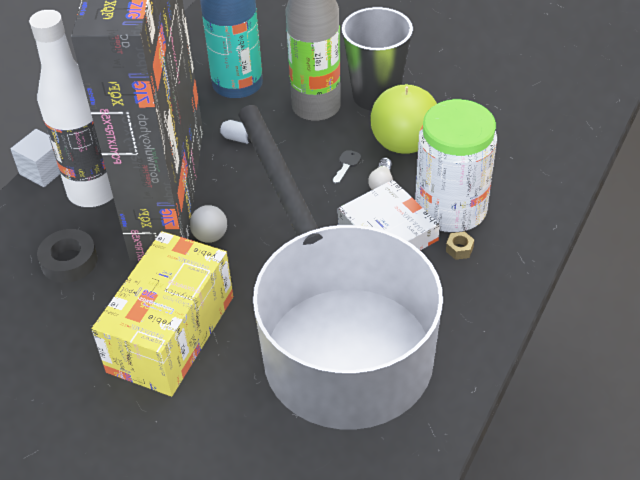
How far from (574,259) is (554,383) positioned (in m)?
0.282

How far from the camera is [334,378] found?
844 millimetres

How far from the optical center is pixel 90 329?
3.260ft

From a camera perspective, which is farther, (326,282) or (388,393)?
(326,282)

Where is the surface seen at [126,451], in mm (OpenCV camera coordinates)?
(-176, 192, 900)

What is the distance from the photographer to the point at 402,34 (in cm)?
117.3

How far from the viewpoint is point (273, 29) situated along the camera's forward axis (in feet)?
4.328

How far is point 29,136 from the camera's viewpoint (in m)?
1.131

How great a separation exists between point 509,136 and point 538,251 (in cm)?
18.0

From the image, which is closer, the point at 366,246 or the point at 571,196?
the point at 366,246

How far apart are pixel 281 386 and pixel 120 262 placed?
0.256 m

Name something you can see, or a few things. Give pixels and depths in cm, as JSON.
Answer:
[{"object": "bulb", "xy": [380, 174], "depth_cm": 109.1}, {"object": "key", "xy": [348, 162], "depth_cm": 113.9}]

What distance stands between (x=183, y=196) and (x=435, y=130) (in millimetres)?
272

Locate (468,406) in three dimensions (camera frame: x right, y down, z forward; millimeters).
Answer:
(138, 155, 921)

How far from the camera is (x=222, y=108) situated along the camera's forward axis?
1.215 metres

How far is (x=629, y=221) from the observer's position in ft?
6.196

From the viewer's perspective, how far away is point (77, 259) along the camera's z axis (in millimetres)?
1031

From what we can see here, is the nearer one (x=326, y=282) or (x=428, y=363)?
(x=428, y=363)
